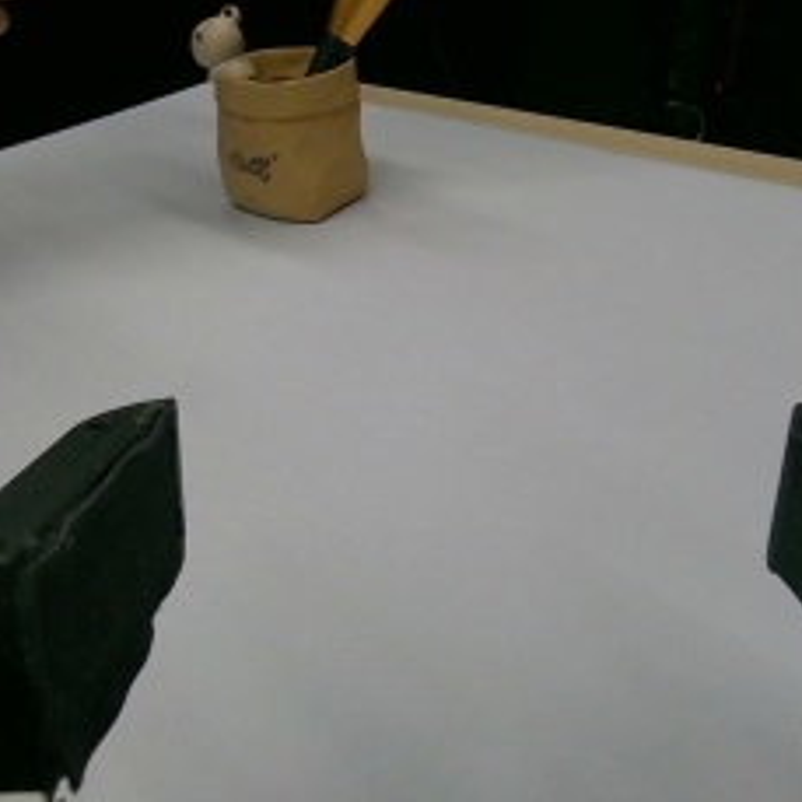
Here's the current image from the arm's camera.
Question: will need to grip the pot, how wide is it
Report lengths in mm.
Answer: about 77 millimetres

